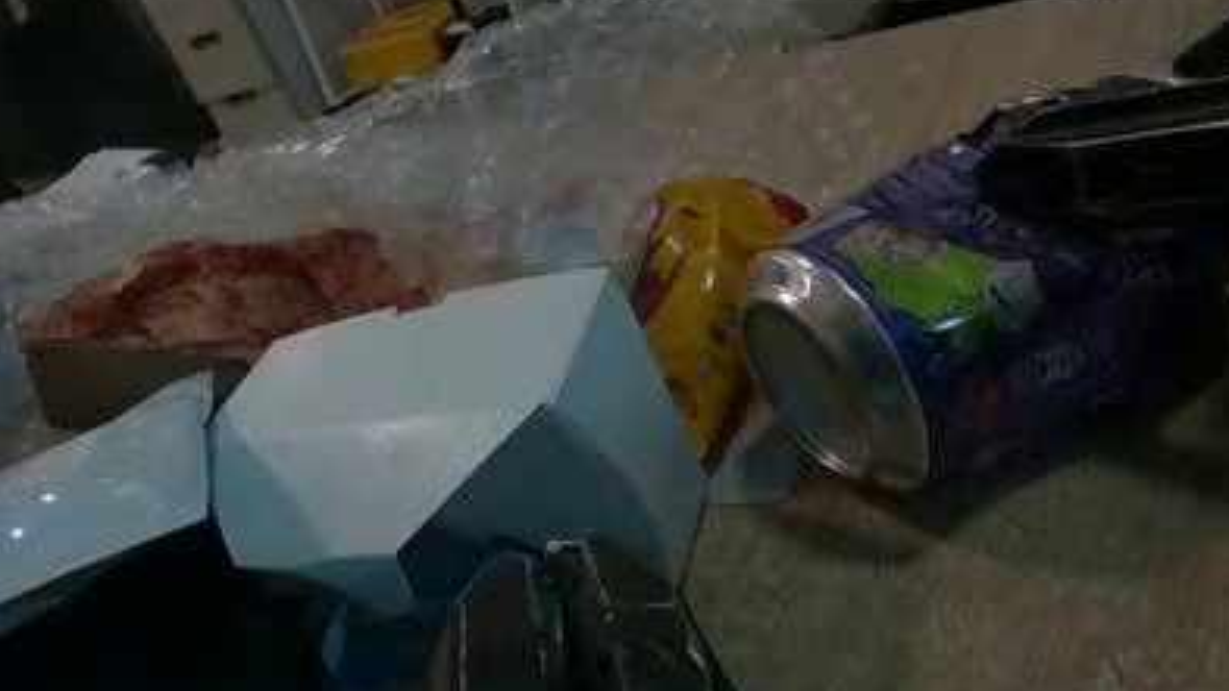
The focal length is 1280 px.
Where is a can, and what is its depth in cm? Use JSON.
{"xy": [930, 332], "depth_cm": 24.3}
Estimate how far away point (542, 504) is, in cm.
23.3
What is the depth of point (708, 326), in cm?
29.8
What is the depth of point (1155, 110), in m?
0.238
